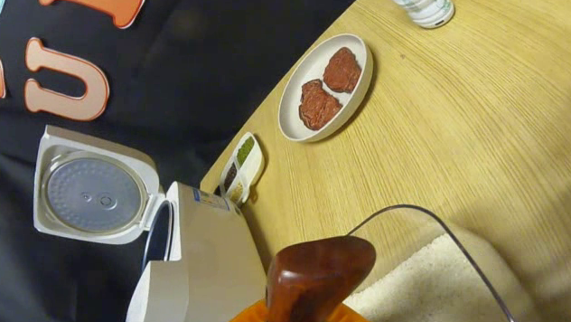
> Camera-to-plate at [290, 117] range? Tell me briefly.
It's roughly 473 mm from the lens.
> Let me know the depth of the wooden spoon at [313, 284]. Tell me briefly.
73 mm, roughly.
> What's the distance to the wooden desk at [508, 135] from the camera position? Tell me briefly.
Maybe 190 mm.
> How much farther away does the small condiment tray at [243, 166] sit than point [124, 195]? Tell me briefly.
122 mm behind.
> Does point [321, 52] sit beyond the 300 mm mark from the camera?
Yep
> What's the camera's distance to point [309, 26]? Tell me briefly.
Roughly 580 mm from the viewpoint.
